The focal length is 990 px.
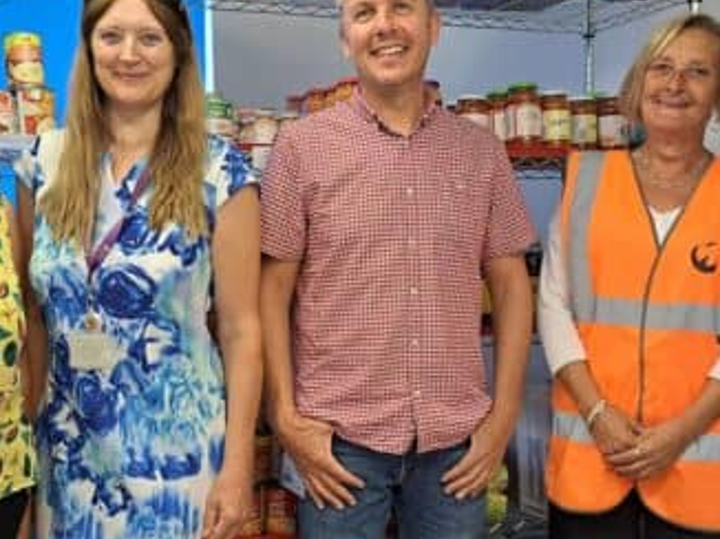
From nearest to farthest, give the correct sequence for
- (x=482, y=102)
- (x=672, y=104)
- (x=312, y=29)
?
(x=672, y=104)
(x=482, y=102)
(x=312, y=29)

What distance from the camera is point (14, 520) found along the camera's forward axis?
5.05 ft

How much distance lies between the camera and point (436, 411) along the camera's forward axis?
5.86ft

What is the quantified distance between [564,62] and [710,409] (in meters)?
1.75

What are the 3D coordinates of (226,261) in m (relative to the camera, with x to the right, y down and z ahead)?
(-0.22, -0.01, 1.64)

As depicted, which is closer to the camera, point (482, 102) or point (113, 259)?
point (113, 259)

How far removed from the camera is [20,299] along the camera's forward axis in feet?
5.13

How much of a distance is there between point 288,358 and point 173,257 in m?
0.36

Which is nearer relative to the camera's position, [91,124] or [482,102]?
[91,124]

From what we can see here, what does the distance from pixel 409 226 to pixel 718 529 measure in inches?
31.9

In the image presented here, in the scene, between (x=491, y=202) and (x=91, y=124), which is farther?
(x=491, y=202)

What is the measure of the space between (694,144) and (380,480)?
0.89 m

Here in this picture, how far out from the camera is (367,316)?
1763 millimetres

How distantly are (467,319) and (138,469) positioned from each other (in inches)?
25.9

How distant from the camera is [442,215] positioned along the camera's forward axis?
1813 mm

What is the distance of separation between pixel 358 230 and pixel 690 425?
70 centimetres

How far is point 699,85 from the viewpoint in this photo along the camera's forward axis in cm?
189

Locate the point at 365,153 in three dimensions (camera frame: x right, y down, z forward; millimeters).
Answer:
(9, -210, 1799)

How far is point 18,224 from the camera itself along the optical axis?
167 centimetres

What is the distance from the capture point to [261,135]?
2.25 m

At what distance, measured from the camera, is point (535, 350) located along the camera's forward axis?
10.8ft

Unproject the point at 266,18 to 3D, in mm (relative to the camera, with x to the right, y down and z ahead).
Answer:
(-311, -825, 3262)

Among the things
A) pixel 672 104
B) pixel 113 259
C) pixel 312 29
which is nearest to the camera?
pixel 113 259
